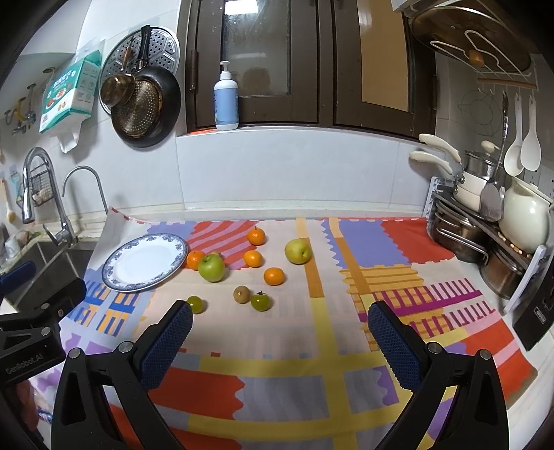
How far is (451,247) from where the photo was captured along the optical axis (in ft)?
1.38

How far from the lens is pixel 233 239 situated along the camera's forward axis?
1.641 ft

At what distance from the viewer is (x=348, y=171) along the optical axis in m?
0.52

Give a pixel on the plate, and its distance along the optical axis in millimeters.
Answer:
(114, 273), 359 millimeters

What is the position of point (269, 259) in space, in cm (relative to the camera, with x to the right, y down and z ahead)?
(-2.2, 4.4, 43.4)

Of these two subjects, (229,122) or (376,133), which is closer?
(229,122)

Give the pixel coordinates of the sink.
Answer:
[52, 260]

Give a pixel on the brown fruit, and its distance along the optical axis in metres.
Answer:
(241, 294), 0.321 metres

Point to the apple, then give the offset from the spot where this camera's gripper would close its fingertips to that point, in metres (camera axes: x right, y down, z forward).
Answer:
(211, 267), offset (-0.118, 0.014, 0.222)

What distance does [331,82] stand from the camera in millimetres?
447

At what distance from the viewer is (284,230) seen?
0.53 meters

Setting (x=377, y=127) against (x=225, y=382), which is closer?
(x=225, y=382)

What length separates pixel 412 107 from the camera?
469 millimetres

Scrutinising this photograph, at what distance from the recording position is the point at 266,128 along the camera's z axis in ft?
1.55

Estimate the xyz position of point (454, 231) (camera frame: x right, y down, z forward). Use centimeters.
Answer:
(44.5, -1.7, 41.0)

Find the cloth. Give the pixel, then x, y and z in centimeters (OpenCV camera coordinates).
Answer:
(277, 374), at (-0.3, 16.7, 22.4)

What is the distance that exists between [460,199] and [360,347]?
460mm

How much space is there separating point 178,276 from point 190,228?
0.20 meters

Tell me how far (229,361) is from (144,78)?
0.61m

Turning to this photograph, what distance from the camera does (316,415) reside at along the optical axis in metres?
0.17

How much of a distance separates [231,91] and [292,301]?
0.48m

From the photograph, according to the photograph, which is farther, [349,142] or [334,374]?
[349,142]
